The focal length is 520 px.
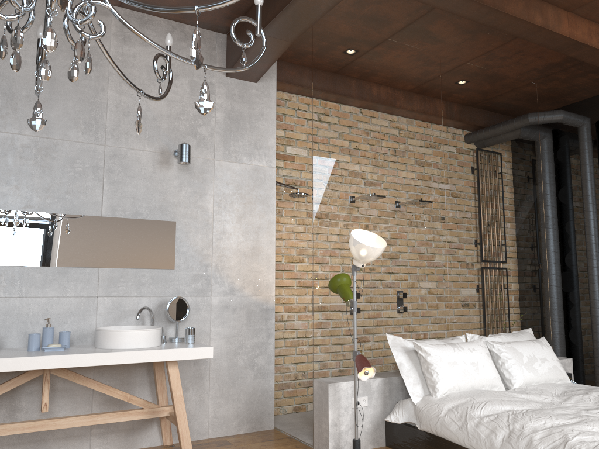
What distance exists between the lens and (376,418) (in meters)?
3.84

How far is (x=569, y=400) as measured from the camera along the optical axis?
362 cm

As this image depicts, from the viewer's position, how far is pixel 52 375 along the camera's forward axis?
357 centimetres

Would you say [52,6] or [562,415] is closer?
[52,6]

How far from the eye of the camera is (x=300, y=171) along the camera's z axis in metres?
5.25

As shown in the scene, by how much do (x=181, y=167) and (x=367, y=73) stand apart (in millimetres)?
1767

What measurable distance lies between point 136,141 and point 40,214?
0.89 meters

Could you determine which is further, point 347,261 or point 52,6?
point 347,261

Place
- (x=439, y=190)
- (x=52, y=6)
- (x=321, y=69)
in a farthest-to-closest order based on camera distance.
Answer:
1. (x=439, y=190)
2. (x=321, y=69)
3. (x=52, y=6)

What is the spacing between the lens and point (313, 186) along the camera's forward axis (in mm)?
4039

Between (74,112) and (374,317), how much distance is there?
9.13 feet

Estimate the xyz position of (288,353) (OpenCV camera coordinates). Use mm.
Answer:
(-103, 1234, 4941)

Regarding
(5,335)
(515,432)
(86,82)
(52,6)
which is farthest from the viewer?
(86,82)

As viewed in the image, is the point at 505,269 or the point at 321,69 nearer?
the point at 321,69

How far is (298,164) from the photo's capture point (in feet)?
17.2

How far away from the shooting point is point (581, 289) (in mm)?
5935

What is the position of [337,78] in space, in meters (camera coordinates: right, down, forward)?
(0.32, -1.21, 4.27)

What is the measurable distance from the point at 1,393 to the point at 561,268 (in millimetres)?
5797

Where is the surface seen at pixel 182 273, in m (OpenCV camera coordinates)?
(-0.93, 0.39, 4.09)

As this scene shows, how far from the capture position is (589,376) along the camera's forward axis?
19.0 feet

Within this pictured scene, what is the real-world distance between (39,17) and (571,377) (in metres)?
5.45

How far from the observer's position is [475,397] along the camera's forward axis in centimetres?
351

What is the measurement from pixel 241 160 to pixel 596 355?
426cm
